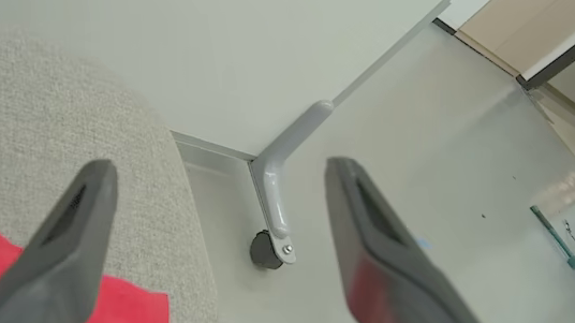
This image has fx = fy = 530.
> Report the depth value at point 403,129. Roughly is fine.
6 ft.
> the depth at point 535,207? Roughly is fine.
8 ft.
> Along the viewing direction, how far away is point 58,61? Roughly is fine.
1 ft.
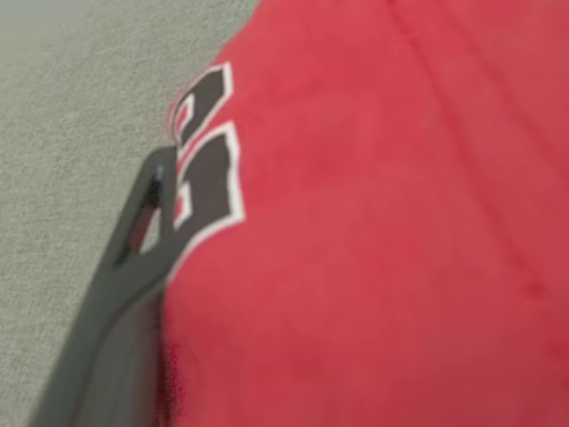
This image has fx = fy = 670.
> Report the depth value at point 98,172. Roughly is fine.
1 ft.
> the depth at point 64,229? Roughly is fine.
1 ft.
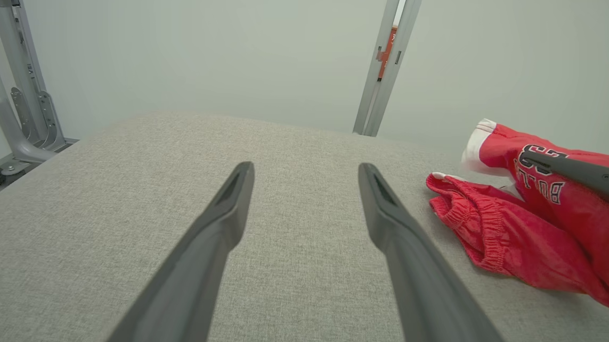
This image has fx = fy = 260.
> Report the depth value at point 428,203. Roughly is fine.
1 ft.
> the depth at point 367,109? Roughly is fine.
3 ft.
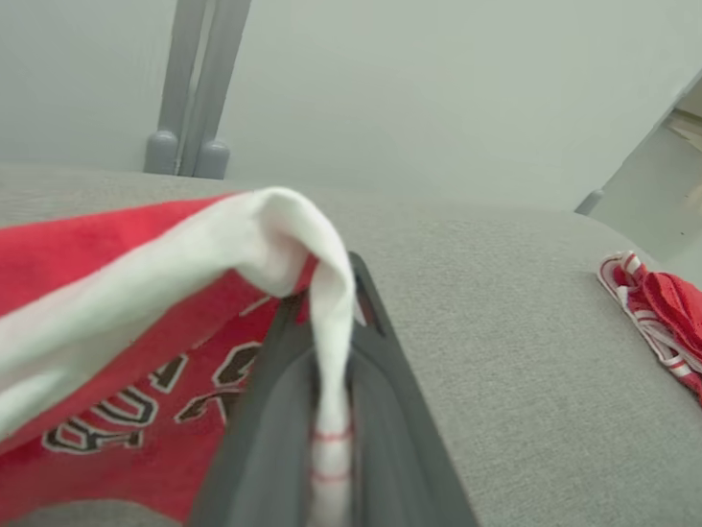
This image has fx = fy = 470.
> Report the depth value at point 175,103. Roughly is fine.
2 ft.
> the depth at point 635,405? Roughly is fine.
1 ft.
